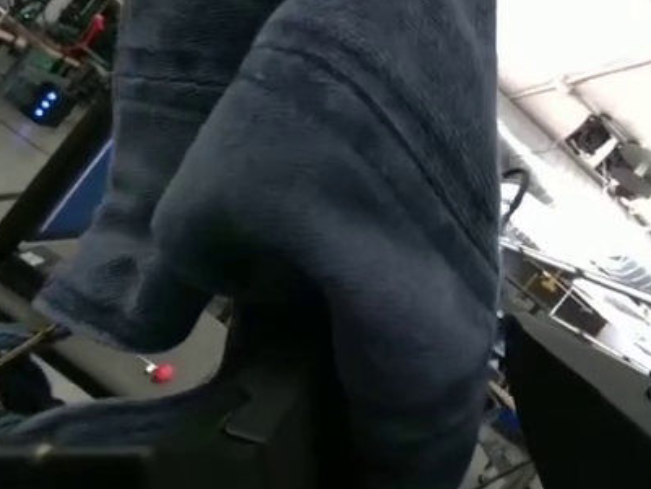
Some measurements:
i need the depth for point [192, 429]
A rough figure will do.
62 mm
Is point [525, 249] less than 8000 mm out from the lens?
yep
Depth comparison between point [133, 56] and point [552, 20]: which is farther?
point [552, 20]
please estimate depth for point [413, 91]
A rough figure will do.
87 mm
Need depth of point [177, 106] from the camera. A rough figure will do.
124 mm
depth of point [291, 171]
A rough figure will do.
83 mm
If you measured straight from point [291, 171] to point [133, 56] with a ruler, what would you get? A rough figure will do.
66 mm
